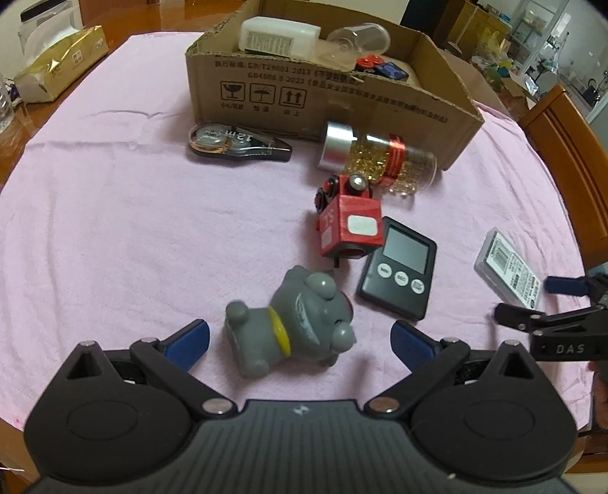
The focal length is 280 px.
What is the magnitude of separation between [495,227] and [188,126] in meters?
0.304

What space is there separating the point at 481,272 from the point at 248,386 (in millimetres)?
206

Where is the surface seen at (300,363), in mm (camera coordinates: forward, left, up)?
(159, 0, -63)

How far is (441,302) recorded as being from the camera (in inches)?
7.55

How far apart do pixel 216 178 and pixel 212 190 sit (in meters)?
0.012

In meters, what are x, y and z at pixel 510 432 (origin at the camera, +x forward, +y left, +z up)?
(0.038, -0.044, -0.037)

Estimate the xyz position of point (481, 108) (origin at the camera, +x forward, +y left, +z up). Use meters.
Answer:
(0.353, -0.301, 0.245)

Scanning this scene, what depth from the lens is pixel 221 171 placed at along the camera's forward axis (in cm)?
20.6

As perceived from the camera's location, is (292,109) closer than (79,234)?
No

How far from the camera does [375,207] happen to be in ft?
0.511

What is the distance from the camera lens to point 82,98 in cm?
22.3

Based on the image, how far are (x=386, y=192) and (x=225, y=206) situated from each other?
130 mm

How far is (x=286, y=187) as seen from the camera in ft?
0.687

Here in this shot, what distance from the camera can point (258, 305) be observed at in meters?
0.170

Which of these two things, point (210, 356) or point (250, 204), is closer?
point (210, 356)

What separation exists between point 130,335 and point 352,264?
0.502 ft

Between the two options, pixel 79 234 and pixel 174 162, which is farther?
pixel 174 162

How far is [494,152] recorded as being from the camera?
0.968 ft

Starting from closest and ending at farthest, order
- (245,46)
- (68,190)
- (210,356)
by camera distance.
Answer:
(210,356) → (68,190) → (245,46)

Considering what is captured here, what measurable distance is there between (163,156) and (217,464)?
225mm

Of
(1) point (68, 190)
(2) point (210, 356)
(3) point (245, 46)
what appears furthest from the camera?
(3) point (245, 46)

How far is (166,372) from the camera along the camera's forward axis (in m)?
0.073

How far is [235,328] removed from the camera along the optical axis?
128 millimetres
